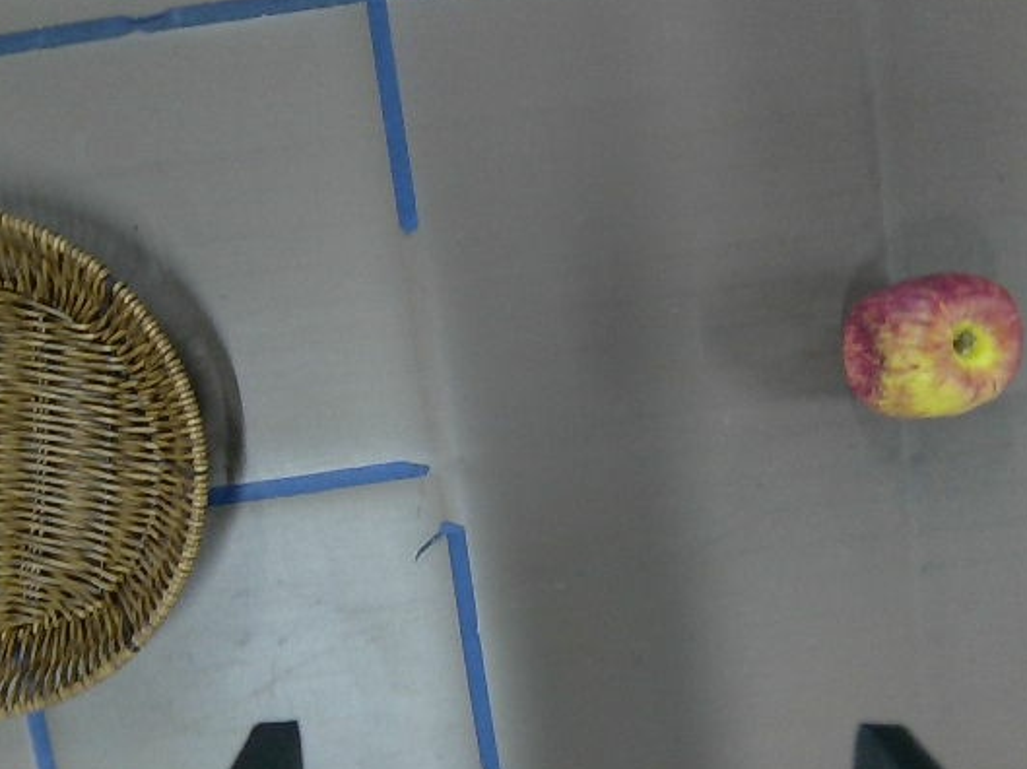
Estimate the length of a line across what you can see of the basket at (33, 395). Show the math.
Real span ~ 22.7 cm
Edges: (33, 226), (33, 709)
Span in the image = 709 - 226 = 483 px
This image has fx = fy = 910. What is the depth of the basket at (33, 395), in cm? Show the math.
Depth = focal length * real span / span in the image = 910 * 22.7 / 483 = 42.8 cm
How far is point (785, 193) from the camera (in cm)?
44.3
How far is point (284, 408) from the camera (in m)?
0.456
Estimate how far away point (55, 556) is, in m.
0.458
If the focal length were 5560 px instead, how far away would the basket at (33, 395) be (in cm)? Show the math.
Depth = focal length * real span / span in the image = 5560 * 22.7 / 483 = 261.3 cm
